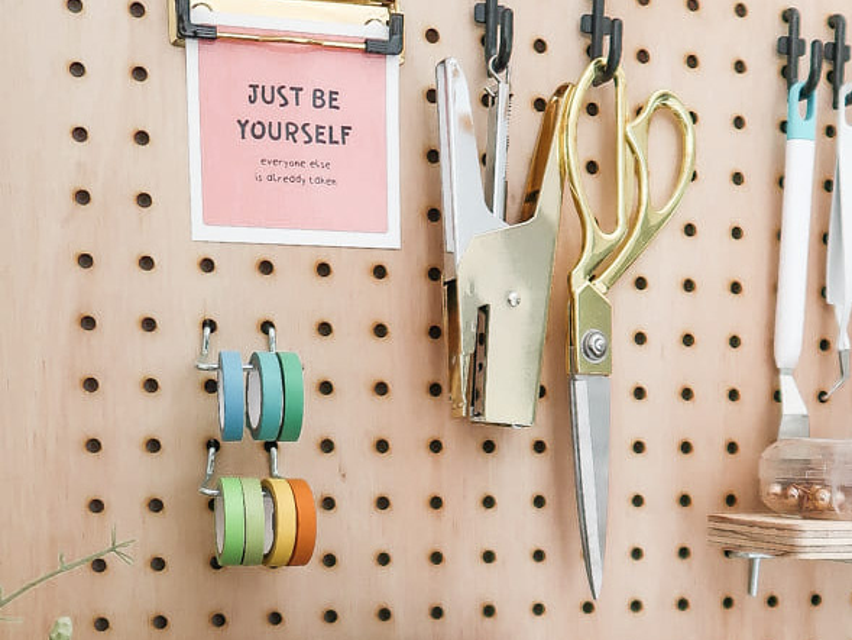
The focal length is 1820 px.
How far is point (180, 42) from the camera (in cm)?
74.7
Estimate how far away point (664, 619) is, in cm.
83.2
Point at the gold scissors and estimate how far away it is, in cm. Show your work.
Position in the image: (599, 287)
Endpoints: (593, 598), (622, 74)
Size in pixels = sqrt((622 - 593)^2 + (598 - 74)^2) = 525 px
True size ≈ 22.6 cm
Distance = focal length * true size / size in pixels = 1820 * 22.6 / 525 = 78.3 cm
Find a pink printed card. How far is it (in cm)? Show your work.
Position in the image: (291, 139)
Endpoints: (207, 16), (384, 245)
Size in pixels = sqrt((384 - 207)^2 + (245 - 16)^2) = 289 px
True size ≈ 12.1 cm
Distance = focal length * true size / size in pixels = 1820 * 12.1 / 289 = 76.2 cm
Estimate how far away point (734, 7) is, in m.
0.83
